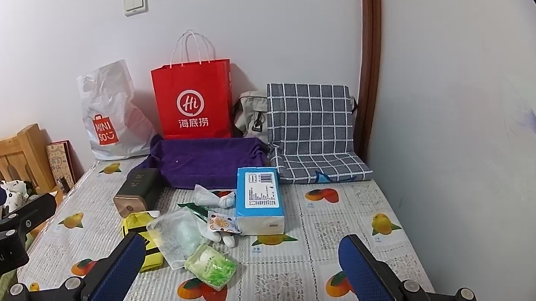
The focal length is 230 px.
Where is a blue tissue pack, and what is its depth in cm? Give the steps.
Pixel: (259, 211)
Endpoints: (236, 201), (281, 201)
Span in pixels = 281 - 236 = 45 px
Actual span ~ 8.7 cm
Distance = focal length * actual span / span in pixels = 230 * 8.7 / 45 = 44.5 cm
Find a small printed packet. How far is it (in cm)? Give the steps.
Pixel: (222, 222)
Endpoints: (207, 220), (236, 224)
Span in pixels = sqrt((236 - 207)**2 + (224 - 220)**2) = 29 px
Actual span ~ 5.7 cm
Distance = focal length * actual span / span in pixels = 230 * 5.7 / 29 = 45.2 cm
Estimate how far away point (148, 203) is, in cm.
48.6
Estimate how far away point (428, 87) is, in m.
0.423
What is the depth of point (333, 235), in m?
0.426
